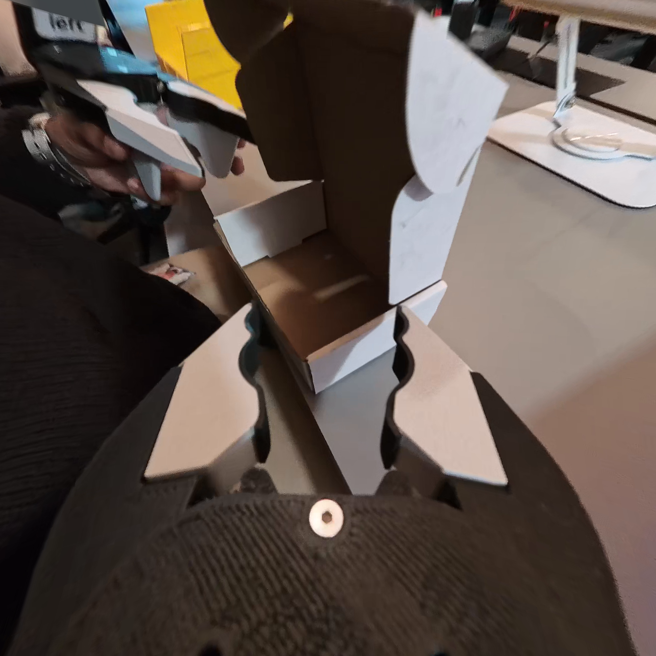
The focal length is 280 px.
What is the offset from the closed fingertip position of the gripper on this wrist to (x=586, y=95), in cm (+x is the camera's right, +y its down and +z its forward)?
(40.7, -35.1, 28.0)

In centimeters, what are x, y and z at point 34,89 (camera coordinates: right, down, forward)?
(-70.2, -57.2, 65.9)

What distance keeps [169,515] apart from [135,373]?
0.186 metres

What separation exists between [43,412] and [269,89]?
0.235 meters

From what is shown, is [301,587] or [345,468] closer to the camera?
[301,587]

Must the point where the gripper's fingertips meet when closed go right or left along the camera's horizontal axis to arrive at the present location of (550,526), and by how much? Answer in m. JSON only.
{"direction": "right", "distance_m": 0.042}

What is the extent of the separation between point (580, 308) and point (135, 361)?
0.354 meters

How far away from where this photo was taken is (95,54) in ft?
0.667

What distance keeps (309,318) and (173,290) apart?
164 mm

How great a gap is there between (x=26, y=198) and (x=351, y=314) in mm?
344

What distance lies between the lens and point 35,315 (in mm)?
171

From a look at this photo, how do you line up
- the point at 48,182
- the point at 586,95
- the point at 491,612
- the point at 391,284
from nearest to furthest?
the point at 491,612 < the point at 391,284 < the point at 48,182 < the point at 586,95

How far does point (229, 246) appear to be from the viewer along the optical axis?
0.243 metres

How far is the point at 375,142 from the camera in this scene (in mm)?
148

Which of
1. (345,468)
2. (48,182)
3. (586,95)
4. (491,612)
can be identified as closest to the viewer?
(491,612)

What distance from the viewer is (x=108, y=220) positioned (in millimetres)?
1409

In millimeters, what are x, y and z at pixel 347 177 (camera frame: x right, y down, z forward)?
(14, -106, 194)

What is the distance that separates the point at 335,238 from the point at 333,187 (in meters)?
0.060

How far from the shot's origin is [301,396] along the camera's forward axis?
22.4cm

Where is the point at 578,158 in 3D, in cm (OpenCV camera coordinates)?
(30.4, -20.6, 33.4)

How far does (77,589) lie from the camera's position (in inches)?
1.76

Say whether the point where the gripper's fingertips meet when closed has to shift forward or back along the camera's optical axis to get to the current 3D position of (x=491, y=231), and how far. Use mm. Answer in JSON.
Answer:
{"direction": "forward", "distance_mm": 126}

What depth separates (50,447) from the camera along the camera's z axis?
5.84 inches

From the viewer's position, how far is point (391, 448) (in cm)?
7.6

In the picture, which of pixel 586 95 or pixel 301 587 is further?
pixel 586 95

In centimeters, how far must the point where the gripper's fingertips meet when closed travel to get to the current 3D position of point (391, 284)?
3.5

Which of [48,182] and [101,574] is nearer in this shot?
[101,574]
